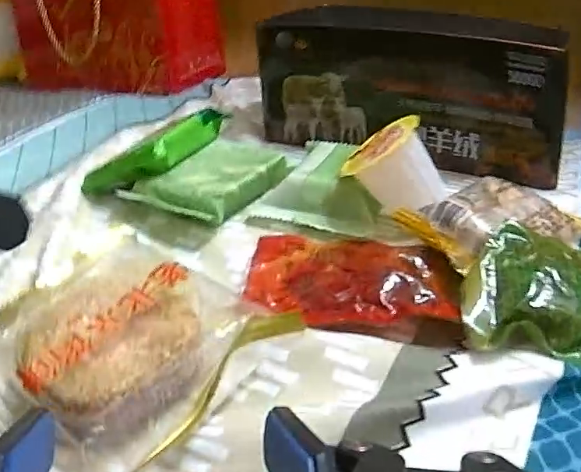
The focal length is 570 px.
Is the distance from the camera to the dark box located at column 413, row 94 smaller than the distance from the camera to the jelly cup located at column 398, row 164? Answer: no
Could you work out the distance between the jelly cup located at column 398, row 164 and the surface at column 561, row 381? Answer: 4.6 in
Compare the depth of the nut packet located at column 499, row 207 and the green vegetable packet located at column 561, row 297; which is closer to the camera? Answer: the green vegetable packet
Depth to the red packet located at column 351, row 281, please. Answer: 8.7 in
The surface at column 307, row 412 is how far from the camera? Answer: 6.9 in
If I'm looking through this camera, how far away is the green biscuit pack located at column 164, row 149? Answer: 12.1 in
